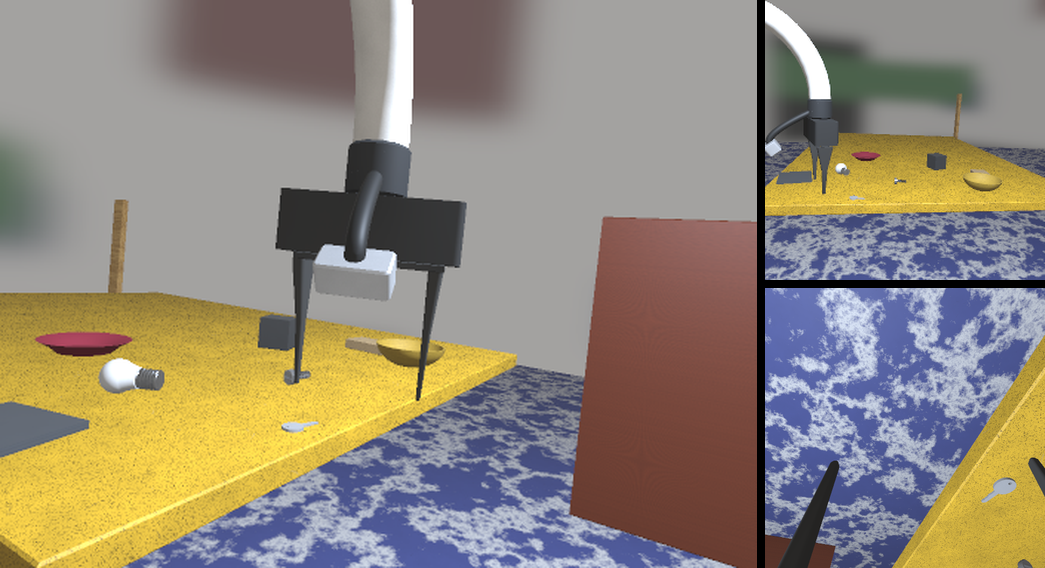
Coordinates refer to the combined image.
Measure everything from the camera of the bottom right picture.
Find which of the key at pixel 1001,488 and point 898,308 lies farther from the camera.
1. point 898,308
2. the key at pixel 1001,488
1
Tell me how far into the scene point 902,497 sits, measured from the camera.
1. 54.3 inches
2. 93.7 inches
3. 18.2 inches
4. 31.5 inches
1
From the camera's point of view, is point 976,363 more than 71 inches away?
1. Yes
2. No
2
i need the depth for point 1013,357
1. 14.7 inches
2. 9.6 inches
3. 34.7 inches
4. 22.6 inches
3
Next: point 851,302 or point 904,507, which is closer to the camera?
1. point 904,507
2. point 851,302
2
